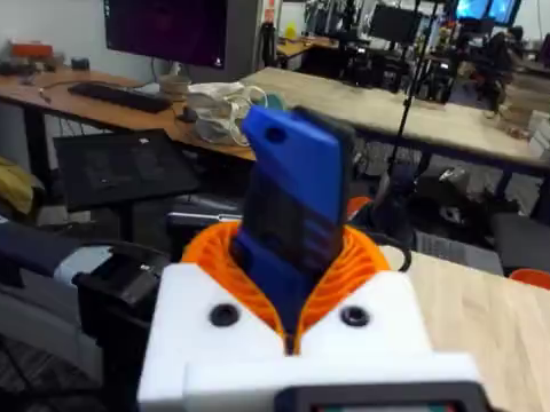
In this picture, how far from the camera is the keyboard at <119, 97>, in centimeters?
167.6
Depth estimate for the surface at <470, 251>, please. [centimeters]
122.1
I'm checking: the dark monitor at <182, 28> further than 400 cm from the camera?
nope
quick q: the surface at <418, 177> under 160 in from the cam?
yep
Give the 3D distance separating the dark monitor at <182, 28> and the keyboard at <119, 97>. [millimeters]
394
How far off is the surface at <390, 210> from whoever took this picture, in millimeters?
1199
